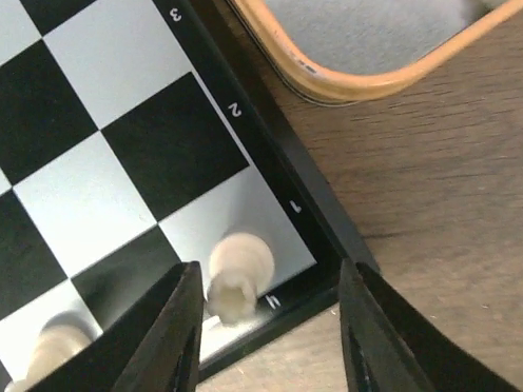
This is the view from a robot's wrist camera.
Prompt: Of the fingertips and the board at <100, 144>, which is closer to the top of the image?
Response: the board at <100, 144>

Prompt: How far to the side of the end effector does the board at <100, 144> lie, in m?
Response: 0.049 metres to the left

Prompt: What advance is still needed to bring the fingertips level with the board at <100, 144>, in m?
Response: 0.034 metres

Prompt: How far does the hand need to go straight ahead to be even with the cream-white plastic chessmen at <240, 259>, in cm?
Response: 1.2 centimetres

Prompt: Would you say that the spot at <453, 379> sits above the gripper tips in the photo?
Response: no

